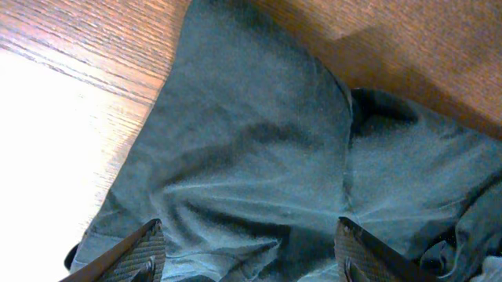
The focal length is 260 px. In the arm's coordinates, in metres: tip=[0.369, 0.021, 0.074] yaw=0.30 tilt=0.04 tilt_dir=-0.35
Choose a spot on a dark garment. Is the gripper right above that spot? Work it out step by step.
Dark garment: pixel (271, 153)
Going straight down, the gripper lands at: (247, 148)
Error right in the image ≈ 0.013 m
Error up in the image ≈ -0.001 m
Image right, in the arm's axes = (cos(yaw), sin(yaw)) = (cos(0.30), sin(0.30)) = (0.955, 0.296)
Image up, in the arm's axes = (-sin(yaw), cos(yaw)) = (-0.296, 0.955)
Move = error right × image right + error up × image up = 0.013 × (0.955, 0.296) + (-0.001) × (-0.296, 0.955) = (0.013, 0.003) m
Goal = tip + move = (0.369, 0.021) + (0.013, 0.003) = (0.382, 0.024) m
Distance to move = √(0.013² + 0.003²) = 0.013 m
Lined up (within 0.02 m)? 0.013 < 0.02, so yes
